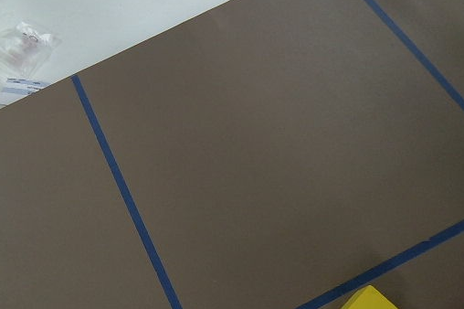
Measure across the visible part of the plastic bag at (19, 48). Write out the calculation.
True size: about 9.9 cm
Edges: (4, 71), (35, 26)
Size in the image = sqrt((35 - 4)^2 + (71 - 26)^2) = 55 px
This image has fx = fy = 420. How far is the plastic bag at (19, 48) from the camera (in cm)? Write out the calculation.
Distance = focal length * true size / size in the image = 420 * 9.9 / 55 = 75.6 cm
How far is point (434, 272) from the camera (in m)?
0.433
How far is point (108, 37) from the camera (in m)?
0.719
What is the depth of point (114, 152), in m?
0.531
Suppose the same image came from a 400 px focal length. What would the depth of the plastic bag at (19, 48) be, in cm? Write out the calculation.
Distance = focal length * true size / size in the image = 400 * 9.9 / 55 = 72.0 cm
